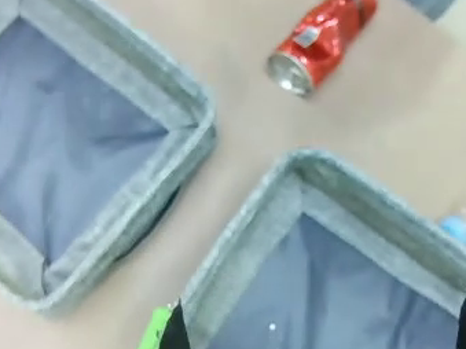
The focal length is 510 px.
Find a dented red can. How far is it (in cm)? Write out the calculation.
Pixel: (322, 36)
Edges: (302, 16), (345, 53)
Apparent span = √((345 - 302)² + (53 - 16)²) = 57 px
Real span ≈ 5.5 cm
Depth = focal length · real span / apparent span = 510 · 5.5 / 57 = 49.2 cm
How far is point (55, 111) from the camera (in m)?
0.428
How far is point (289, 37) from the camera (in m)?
0.454
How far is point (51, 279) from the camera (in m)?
0.390
